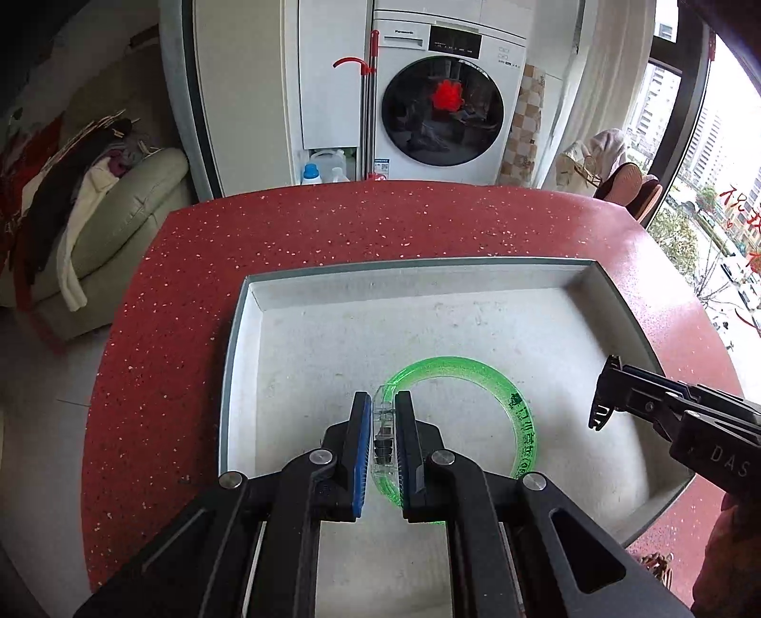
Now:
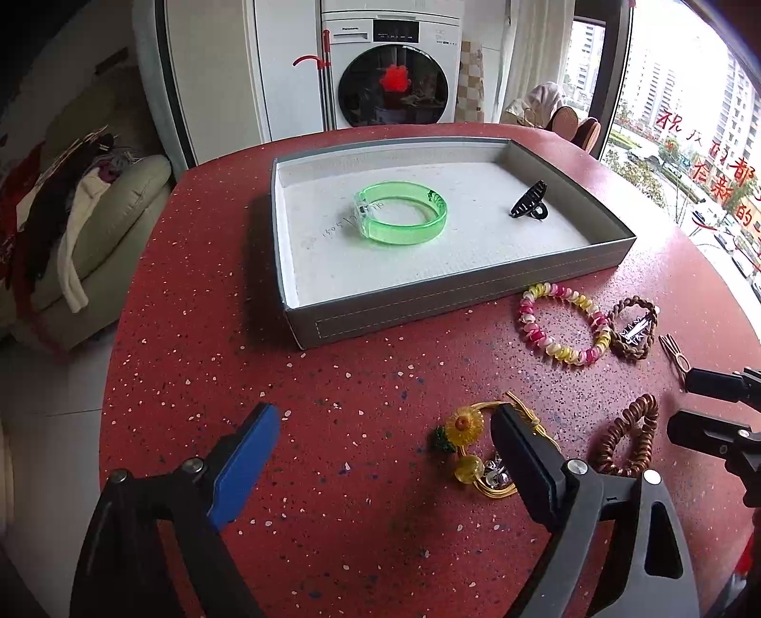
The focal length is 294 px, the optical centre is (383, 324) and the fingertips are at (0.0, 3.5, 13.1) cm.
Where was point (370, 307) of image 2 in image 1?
out of view
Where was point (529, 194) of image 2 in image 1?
[607, 384]
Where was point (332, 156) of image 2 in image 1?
[339, 278]
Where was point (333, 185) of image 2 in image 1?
[338, 324]
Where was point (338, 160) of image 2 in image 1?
[349, 283]
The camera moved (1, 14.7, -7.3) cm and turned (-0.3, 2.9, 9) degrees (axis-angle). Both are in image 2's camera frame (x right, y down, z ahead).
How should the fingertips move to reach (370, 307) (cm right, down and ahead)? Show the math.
Match in image 1: out of view, so can't triangulate
Depth ≈ 14.5 cm
Right of the camera = (x - centre x) * depth / focal length = (370 - 383) * 14.5 / 294 = -0.6 cm
Down from the camera = (y - centre y) * depth / focal length = (307 - 324) * 14.5 / 294 = -0.8 cm
From the fingertips = (right, down, depth) - fingertips = (-0.6, -0.8, 14.5) - (0.0, 3.5, 13.1) = (-0.6, -4.3, 1.4) cm
Between the fingers? no
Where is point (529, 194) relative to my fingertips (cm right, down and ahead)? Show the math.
Match in image 1: (607, 384)
Lens distortion: too large to triangulate
Depth ≈ 22.6 cm
Right of the camera ≈ 13.3 cm
Down from the camera ≈ -11.9 cm
From the fingertips = (right, down, depth) - fingertips = (13.3, -11.9, 22.6) - (0.0, 3.5, 13.1) = (13.3, -15.4, 9.5) cm
Between the fingers? no
